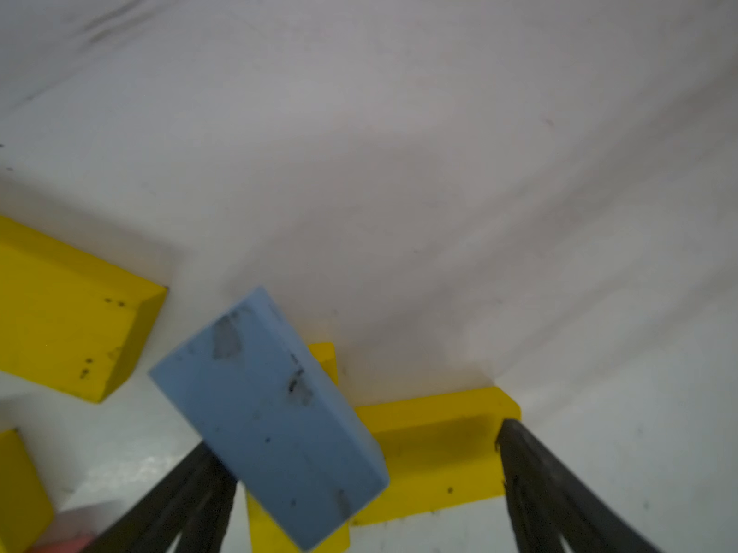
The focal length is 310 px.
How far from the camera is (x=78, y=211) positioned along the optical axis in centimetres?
8.8

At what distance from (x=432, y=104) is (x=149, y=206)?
0.09m

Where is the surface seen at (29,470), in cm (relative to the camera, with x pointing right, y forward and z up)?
(-10.2, 9.5, -5.5)

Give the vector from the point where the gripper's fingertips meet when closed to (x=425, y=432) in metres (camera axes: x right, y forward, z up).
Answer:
(0.018, 0.004, 0.001)

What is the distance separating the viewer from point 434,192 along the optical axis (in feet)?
0.34

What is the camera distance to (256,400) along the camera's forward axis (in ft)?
0.23

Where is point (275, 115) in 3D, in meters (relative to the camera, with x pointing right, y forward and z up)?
(-0.029, 0.093, 0.046)

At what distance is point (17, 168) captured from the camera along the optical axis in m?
0.08

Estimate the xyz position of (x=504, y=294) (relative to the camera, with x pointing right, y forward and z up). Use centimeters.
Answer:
(5.0, 11.5, -0.6)

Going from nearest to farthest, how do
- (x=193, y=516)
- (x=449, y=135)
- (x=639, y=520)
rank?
1. (x=193, y=516)
2. (x=449, y=135)
3. (x=639, y=520)

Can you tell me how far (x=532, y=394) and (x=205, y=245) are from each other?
0.421ft

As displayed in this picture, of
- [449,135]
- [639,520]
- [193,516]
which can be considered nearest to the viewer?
[193,516]

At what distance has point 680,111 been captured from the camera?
0.12m

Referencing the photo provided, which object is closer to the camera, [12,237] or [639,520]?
[12,237]

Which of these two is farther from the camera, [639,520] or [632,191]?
[639,520]

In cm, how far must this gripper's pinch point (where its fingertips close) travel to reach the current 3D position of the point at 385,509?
2.2

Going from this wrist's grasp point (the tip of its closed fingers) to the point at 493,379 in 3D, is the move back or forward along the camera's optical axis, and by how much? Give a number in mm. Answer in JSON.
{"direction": "forward", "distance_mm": 22}

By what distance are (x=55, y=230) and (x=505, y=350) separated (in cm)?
15.0

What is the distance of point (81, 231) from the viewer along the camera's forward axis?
89 mm

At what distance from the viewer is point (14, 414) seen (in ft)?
0.31

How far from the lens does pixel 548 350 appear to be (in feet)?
0.40

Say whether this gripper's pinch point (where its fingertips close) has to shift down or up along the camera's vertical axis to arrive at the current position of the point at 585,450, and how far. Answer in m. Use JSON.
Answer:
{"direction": "down", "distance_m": 0.020}

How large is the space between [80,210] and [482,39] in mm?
134

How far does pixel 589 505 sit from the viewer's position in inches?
2.53

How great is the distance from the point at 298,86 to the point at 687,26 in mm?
147

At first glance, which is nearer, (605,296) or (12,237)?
(12,237)

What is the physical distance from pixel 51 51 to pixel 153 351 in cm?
8.3
